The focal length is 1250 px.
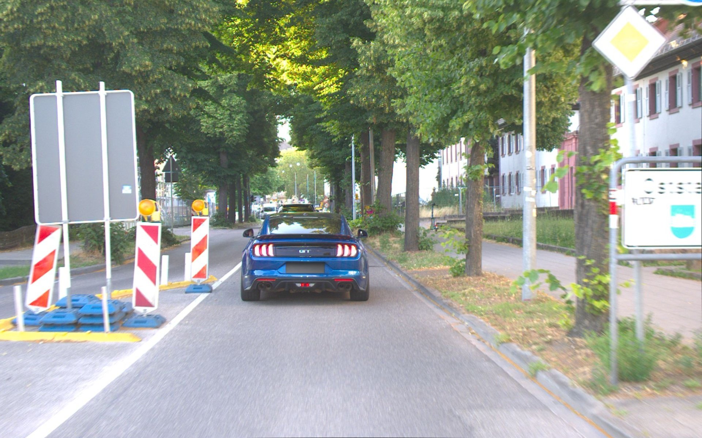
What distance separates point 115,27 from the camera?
31497mm

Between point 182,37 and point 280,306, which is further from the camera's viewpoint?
point 182,37

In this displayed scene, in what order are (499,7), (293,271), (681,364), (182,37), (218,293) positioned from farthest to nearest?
(182,37), (218,293), (293,271), (499,7), (681,364)

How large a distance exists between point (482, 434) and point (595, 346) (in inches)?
130

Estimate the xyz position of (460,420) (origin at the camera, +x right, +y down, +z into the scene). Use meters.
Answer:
(0.79, 1.45, 8.87)

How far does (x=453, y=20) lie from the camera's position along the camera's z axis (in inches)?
755

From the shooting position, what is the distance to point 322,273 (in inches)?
692

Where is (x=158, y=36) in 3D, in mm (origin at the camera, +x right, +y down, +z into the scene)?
(-5952, -5540, 39211)

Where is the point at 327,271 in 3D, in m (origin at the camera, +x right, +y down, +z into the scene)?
(-0.29, 0.78, 17.50)

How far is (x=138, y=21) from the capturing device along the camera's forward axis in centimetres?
3266

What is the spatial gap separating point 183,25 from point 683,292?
2458 cm

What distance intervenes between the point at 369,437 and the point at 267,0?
119 ft

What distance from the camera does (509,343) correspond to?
12.7 meters

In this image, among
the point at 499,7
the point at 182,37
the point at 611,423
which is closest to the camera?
the point at 611,423

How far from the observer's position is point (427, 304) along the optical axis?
18.3 meters

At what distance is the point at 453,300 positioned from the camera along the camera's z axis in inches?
716

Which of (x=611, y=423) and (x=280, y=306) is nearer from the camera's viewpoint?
(x=611, y=423)

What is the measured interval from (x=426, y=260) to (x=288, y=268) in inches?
444

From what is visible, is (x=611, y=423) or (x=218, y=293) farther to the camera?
(x=218, y=293)

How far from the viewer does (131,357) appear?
12.3 m

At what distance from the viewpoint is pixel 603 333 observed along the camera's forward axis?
1162cm

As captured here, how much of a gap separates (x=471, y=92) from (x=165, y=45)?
14.6 meters

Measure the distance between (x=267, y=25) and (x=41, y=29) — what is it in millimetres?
18853
